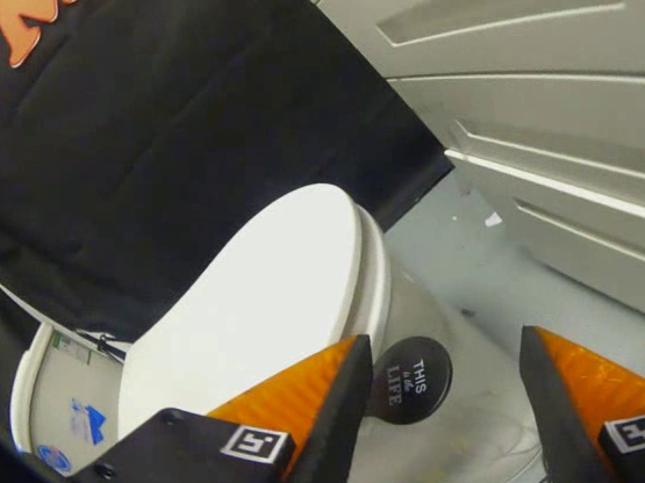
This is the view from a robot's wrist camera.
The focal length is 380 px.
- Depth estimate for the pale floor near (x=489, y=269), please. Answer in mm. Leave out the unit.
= 782
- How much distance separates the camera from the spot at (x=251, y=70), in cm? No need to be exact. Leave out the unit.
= 90
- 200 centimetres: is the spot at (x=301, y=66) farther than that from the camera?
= Nope.
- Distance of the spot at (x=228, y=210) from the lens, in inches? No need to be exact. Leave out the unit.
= 44
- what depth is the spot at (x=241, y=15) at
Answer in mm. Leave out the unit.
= 812
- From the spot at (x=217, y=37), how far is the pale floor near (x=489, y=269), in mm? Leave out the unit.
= 937
